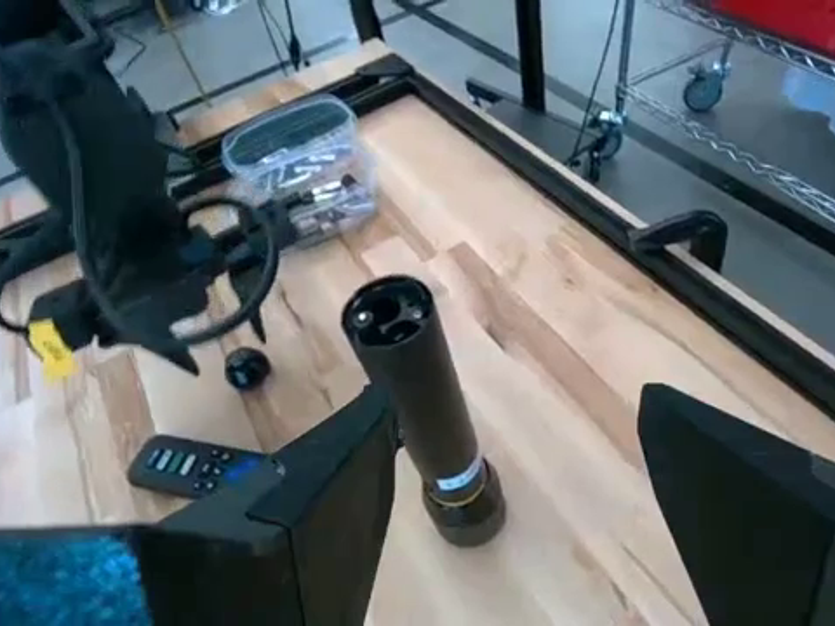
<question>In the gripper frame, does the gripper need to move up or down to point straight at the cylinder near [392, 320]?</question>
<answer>down</answer>
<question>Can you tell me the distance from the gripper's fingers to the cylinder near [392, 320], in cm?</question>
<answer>approx. 11.5 cm</answer>
